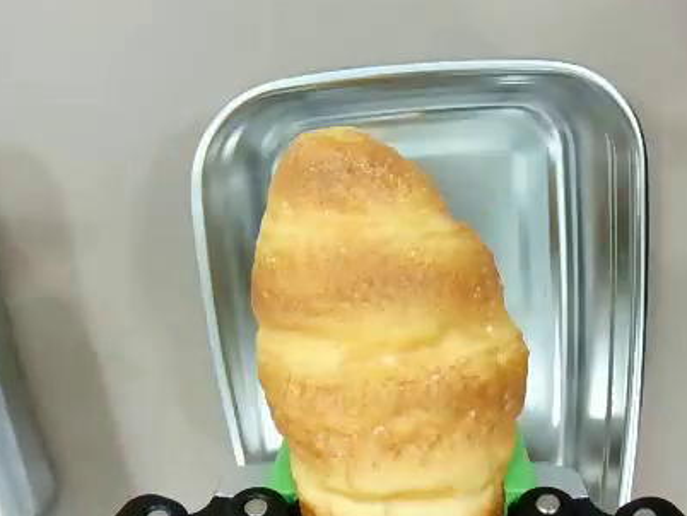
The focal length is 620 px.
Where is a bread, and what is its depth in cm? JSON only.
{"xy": [385, 347], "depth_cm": 9.9}
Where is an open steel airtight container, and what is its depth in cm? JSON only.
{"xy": [604, 175], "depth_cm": 18.6}
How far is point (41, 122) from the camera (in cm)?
21.5
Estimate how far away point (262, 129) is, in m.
0.18
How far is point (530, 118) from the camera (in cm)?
20.8
